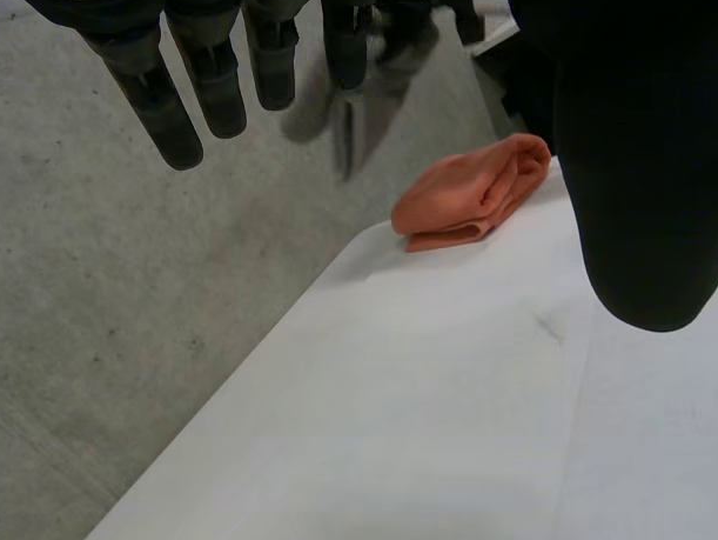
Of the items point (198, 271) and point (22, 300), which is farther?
point (198, 271)

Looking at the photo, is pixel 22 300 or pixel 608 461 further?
pixel 22 300

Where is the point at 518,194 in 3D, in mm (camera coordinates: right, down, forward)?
(214, -101, 616)

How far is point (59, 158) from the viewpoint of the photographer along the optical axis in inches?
24.09

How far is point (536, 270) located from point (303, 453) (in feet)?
0.965

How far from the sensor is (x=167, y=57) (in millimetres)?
752

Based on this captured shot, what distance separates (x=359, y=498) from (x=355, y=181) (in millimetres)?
780

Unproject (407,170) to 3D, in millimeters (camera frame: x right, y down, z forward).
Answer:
(124, -258, 1190)

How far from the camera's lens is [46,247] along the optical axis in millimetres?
581

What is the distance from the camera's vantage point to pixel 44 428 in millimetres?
542

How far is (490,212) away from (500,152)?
9.1 centimetres

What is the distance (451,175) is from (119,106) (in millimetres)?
501

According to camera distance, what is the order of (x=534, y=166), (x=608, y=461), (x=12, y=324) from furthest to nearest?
(x=534, y=166), (x=12, y=324), (x=608, y=461)

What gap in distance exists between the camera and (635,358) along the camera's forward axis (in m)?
0.313

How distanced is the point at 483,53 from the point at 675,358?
166.3cm

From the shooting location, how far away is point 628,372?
0.306 meters

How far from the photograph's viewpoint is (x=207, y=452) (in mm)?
549

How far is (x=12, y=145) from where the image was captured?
57.7 centimetres

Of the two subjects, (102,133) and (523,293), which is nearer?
(523,293)

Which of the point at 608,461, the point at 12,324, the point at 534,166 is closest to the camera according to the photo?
the point at 608,461

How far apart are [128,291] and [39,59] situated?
331 millimetres

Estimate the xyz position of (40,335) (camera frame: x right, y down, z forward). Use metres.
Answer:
(-0.386, 0.080, 0.558)

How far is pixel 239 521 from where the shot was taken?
0.403 m
